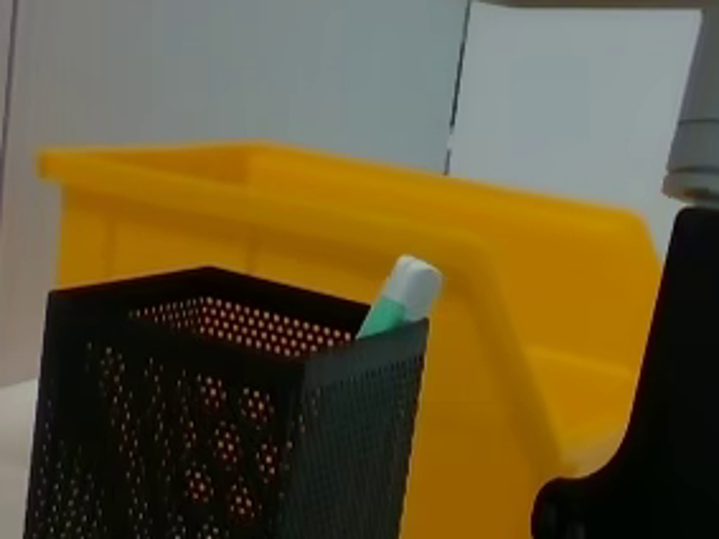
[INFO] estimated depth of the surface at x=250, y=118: 81 centimeters
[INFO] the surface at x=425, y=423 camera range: 50 centimeters
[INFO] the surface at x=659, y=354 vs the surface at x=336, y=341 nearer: the surface at x=659, y=354
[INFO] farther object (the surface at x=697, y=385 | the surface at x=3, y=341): the surface at x=3, y=341
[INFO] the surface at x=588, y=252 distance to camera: 60 centimeters
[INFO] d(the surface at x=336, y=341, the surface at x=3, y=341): 31 centimeters
